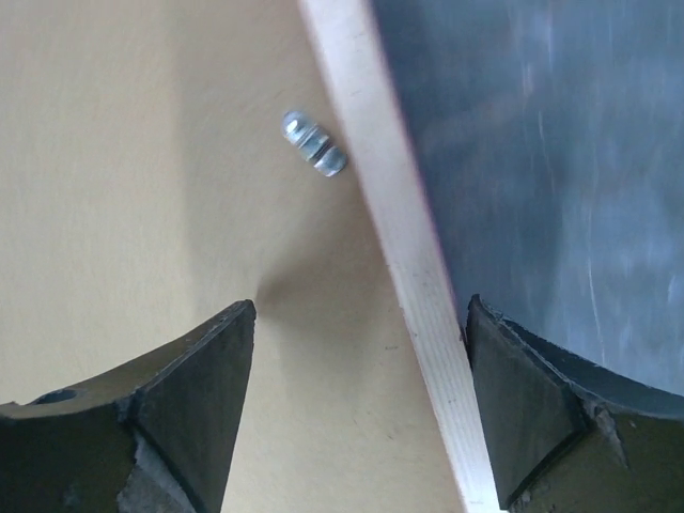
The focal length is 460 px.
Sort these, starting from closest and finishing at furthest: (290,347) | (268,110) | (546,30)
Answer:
(546,30) < (268,110) < (290,347)

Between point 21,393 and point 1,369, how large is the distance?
14mm

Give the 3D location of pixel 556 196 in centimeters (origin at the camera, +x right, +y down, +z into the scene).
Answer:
(7.1, -2.0, 14.9)

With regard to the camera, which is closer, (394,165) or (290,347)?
(394,165)

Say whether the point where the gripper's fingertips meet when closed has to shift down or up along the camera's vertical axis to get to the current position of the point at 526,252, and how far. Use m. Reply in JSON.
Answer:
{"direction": "up", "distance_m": 0.019}

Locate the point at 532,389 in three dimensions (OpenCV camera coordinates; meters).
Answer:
(0.037, 0.026, 0.087)

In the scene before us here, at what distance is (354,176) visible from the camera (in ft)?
0.520

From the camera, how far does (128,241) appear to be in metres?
0.181

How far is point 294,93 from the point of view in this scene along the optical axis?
155 mm

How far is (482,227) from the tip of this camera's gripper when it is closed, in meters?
0.050

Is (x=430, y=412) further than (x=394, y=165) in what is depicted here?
Yes

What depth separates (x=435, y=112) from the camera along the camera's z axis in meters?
0.147

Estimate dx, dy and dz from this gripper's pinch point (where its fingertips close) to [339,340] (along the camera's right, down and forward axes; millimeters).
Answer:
(-6, 15, 27)

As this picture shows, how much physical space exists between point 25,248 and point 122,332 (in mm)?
51

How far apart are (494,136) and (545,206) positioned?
0.029 metres

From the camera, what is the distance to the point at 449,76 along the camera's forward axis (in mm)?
144

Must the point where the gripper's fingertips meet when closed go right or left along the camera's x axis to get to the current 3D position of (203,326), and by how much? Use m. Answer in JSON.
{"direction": "left", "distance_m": 0.041}

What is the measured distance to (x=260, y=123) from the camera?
0.160m

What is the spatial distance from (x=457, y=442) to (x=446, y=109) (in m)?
0.109

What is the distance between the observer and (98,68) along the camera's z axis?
164 millimetres

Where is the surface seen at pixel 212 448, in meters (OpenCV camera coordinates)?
(-0.030, 0.044, 0.108)

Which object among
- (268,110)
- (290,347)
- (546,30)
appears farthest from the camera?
(290,347)

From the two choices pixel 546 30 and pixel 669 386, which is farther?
pixel 669 386

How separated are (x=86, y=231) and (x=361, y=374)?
12.0 cm

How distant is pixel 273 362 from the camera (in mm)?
184

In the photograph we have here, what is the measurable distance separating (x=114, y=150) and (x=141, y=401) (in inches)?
4.92

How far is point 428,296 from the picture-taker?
144mm
